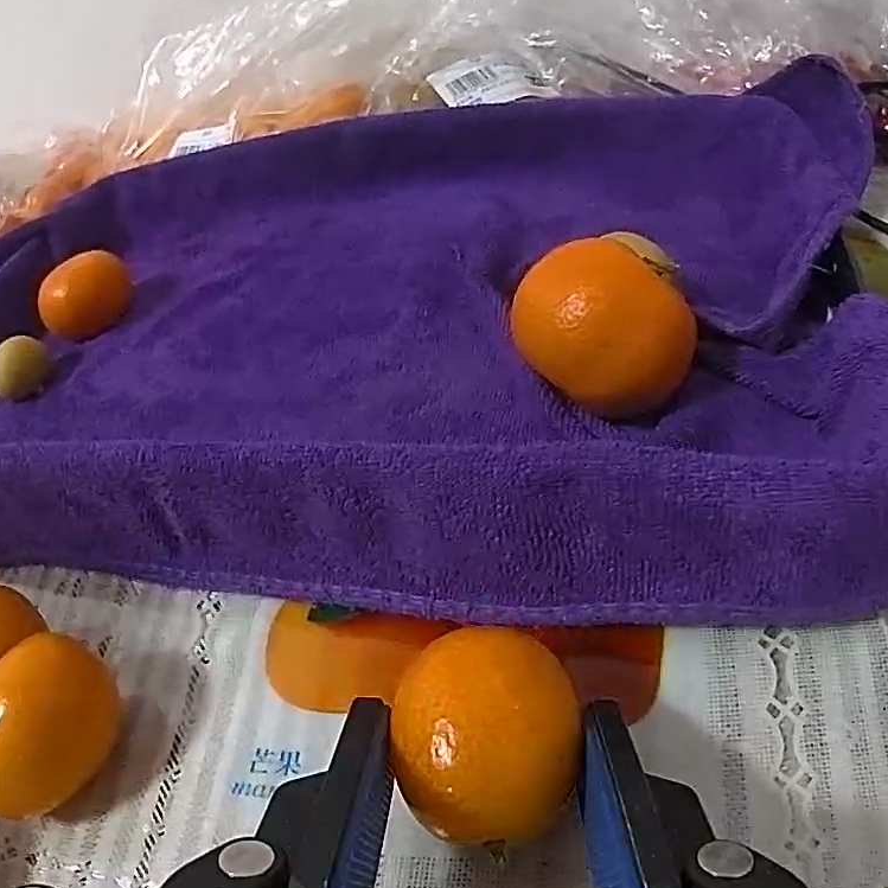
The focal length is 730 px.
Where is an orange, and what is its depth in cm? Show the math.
Pixel: (486, 721)
Edges: (391, 736), (580, 736)
Size in pixels = 580 - 391 = 189 px
Physical size: about 2.8 cm
Distance from the camera = focal length * physical size / size in pixels = 730 * 2.8 / 189 = 10.8 cm
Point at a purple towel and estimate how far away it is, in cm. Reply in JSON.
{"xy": [308, 410], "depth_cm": 19.8}
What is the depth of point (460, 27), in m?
0.301
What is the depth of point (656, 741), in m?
0.125
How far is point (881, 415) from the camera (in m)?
0.121
